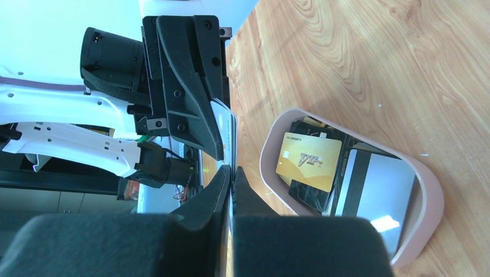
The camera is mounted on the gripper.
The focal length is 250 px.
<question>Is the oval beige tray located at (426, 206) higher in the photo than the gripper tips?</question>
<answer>no</answer>
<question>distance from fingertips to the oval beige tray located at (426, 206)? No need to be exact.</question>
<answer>approx 13 cm</answer>
